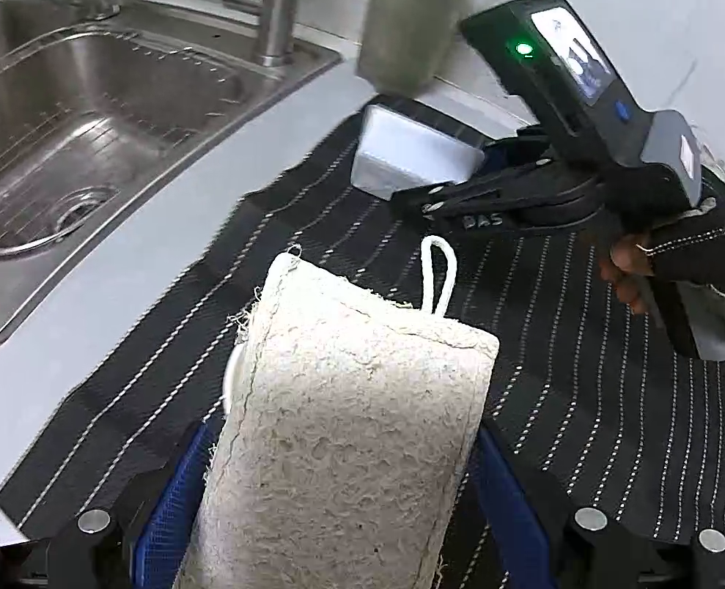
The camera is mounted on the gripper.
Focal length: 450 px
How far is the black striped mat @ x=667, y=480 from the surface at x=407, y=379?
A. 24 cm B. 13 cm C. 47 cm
A
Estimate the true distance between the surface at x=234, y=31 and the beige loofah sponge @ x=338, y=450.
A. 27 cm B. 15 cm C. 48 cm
C
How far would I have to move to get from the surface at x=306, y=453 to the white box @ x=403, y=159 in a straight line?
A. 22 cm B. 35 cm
A
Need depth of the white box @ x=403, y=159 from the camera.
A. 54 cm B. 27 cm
B
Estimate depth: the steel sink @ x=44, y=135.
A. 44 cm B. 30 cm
A
